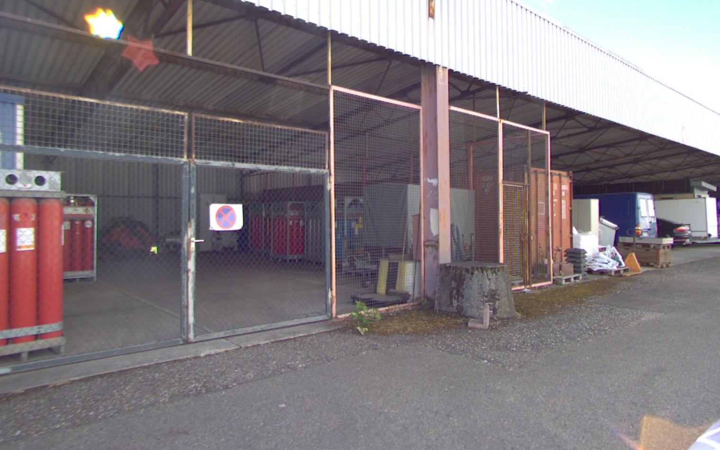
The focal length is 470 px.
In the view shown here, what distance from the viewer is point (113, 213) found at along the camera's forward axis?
17432 mm

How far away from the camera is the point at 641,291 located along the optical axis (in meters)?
9.59

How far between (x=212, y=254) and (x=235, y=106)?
6109mm

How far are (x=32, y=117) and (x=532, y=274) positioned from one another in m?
14.7

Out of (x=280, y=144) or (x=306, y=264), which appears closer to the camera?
(x=306, y=264)

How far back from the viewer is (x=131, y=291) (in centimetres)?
893

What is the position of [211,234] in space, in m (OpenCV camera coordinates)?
(-6.01, 0.39, 18.70)

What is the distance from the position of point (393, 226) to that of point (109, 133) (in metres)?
11.8

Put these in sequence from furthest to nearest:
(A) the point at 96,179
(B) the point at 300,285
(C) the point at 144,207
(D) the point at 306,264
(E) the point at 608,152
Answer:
(E) the point at 608,152, (C) the point at 144,207, (A) the point at 96,179, (D) the point at 306,264, (B) the point at 300,285

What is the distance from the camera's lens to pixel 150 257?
16394 millimetres

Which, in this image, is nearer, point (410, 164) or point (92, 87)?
point (410, 164)

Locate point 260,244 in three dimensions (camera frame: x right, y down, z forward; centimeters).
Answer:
(-387, 74, 1804)

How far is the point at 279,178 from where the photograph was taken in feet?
73.2

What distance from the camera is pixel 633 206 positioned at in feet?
55.4

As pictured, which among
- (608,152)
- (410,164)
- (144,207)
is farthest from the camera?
(608,152)

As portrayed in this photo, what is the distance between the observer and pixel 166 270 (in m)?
12.3

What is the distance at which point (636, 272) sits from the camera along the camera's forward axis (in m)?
12.3

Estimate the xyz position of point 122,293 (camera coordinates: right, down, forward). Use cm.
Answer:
(-446, 123, 865)

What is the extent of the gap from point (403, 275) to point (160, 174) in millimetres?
14083

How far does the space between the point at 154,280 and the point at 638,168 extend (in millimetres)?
35722

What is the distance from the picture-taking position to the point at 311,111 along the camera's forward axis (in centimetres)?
1551

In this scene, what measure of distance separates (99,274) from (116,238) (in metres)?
4.96

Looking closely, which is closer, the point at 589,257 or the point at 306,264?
the point at 589,257
